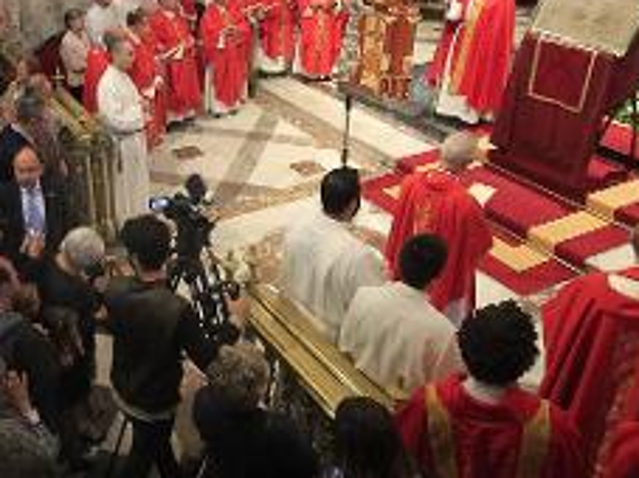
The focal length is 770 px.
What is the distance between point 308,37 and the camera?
10.3 metres

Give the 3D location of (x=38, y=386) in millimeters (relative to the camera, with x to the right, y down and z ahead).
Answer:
(-1194, 624, 3111)

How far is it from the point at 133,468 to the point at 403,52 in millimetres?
6878

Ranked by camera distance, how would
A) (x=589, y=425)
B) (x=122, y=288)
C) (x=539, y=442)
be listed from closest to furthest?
(x=539, y=442) < (x=122, y=288) < (x=589, y=425)

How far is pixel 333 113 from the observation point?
944 cm

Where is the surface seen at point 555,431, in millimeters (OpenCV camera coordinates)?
(731, 624, 2794)

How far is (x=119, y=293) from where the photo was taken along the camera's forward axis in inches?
127

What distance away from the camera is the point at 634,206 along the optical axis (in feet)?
22.9

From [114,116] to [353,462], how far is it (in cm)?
471

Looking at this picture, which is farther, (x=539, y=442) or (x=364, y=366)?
(x=364, y=366)

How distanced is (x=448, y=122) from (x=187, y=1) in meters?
3.42

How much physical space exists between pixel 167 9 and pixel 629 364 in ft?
21.1

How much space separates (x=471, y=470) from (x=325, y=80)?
27.4 ft

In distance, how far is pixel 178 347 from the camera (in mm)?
3296

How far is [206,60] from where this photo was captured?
911 centimetres

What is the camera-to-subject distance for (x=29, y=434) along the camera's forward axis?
9.52 feet

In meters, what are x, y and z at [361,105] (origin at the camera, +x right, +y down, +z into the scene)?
(0.42, -1.64, 9.62)

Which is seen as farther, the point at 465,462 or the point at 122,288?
the point at 122,288

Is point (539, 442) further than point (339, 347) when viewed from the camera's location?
No

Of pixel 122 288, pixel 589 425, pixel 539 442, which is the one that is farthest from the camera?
pixel 589 425

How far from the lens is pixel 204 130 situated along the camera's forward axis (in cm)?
899

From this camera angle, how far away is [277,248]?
6.62 meters

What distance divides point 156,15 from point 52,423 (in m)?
5.92
